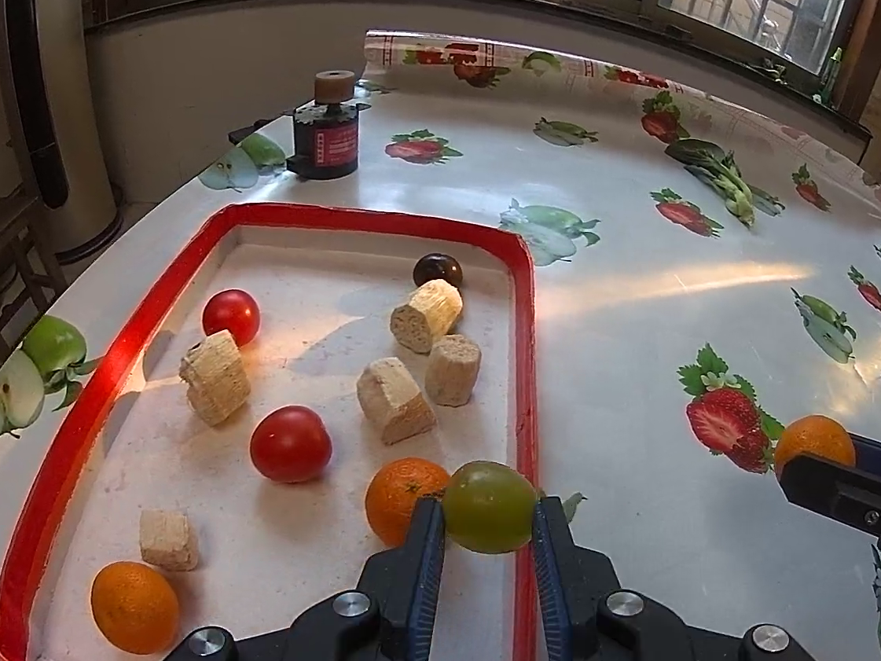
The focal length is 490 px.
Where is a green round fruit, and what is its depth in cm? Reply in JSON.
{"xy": [490, 501], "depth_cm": 12.1}
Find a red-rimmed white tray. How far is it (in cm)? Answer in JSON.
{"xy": [328, 273], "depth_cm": 28.5}
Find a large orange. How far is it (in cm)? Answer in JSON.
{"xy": [132, 600], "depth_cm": 11.9}
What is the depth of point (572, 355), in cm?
27.4
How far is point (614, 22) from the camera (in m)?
1.005
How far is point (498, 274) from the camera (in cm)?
30.8
